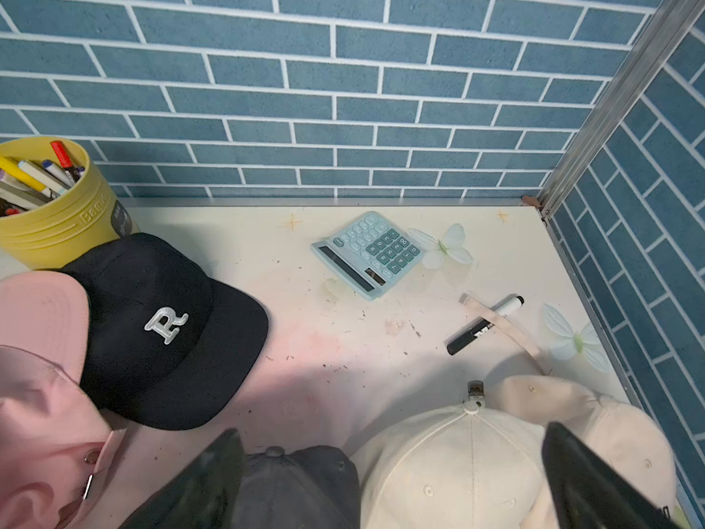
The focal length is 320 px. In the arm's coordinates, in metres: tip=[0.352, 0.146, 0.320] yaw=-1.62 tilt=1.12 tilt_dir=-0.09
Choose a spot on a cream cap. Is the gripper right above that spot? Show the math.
Cream cap: pixel (465, 467)
Going straight down, the gripper lands at: (359, 491)
Error right in the image: about 0.090 m
Error up in the image: about 0.016 m
Image right, in the arm's axes = (cos(yaw), sin(yaw)) = (cos(-1.62), sin(-1.62)) = (-0.049, -0.999)
Image up, in the arm's axes = (-sin(yaw), cos(yaw)) = (0.999, -0.049)
Move = error right * image right + error up * image up = 0.090 * (-0.049, -0.999) + 0.016 * (0.999, -0.049) = (0.012, -0.091) m
Target = tip + move = (0.352, 0.146) + (0.012, -0.091) = (0.364, 0.055) m
Length of the move = sqrt(0.012^2 + (-0.091)^2) = 0.092 m
Lined up (within 0.02 m)? 0.092 >= 0.02, so no
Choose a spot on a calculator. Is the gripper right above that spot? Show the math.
Calculator: pixel (368, 255)
Going straight down, the gripper lands at: (359, 491)
Error right in the image: about -0.002 m
Error up in the image: about 0.283 m
Image right, in the arm's axes = (cos(yaw), sin(yaw)) = (cos(-1.62), sin(-1.62)) = (-0.049, -0.999)
Image up, in the arm's axes = (-sin(yaw), cos(yaw)) = (0.999, -0.049)
Move = error right * image right + error up * image up = -0.002 * (-0.049, -0.999) + 0.283 * (0.999, -0.049) = (0.283, -0.012) m
Target = tip + move = (0.352, 0.146) + (0.283, -0.012) = (0.635, 0.134) m
Length of the move = sqrt(0.283^2 + (-0.012)^2) = 0.283 m
Lined up (within 0.02 m)? 0.283 >= 0.02, so no
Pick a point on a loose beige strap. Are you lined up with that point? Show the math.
Loose beige strap: pixel (502, 325)
Going straight down, the gripper lands at: (359, 491)
Error right in the image: about 0.198 m
Error up in the image: about 0.192 m
Image right, in the arm's axes = (cos(yaw), sin(yaw)) = (cos(-1.62), sin(-1.62)) = (-0.049, -0.999)
Image up, in the arm's axes = (-sin(yaw), cos(yaw)) = (0.999, -0.049)
Move = error right * image right + error up * image up = 0.198 * (-0.049, -0.999) + 0.192 * (0.999, -0.049) = (0.182, -0.207) m
Target = tip + move = (0.352, 0.146) + (0.182, -0.207) = (0.534, -0.061) m
Length of the move = sqrt(0.182^2 + (-0.207)^2) = 0.276 m
Lined up (within 0.02 m)? 0.276 >= 0.02, so no
